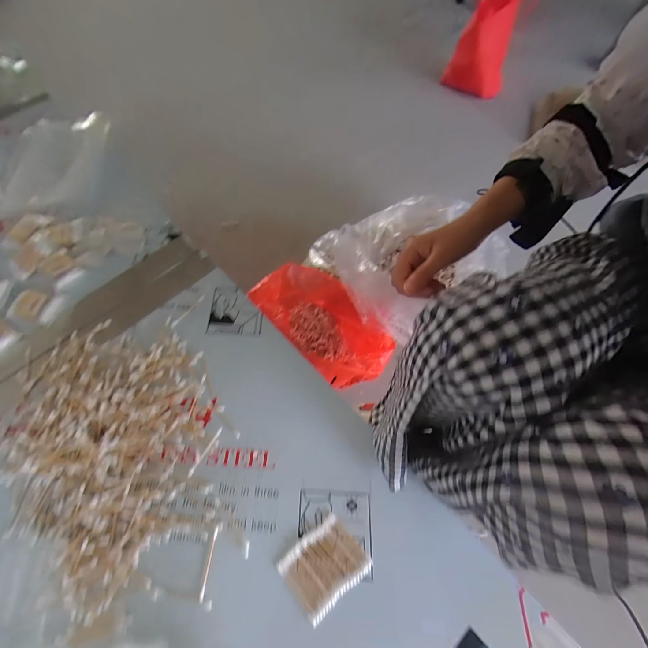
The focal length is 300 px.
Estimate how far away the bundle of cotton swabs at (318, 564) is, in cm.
35.9
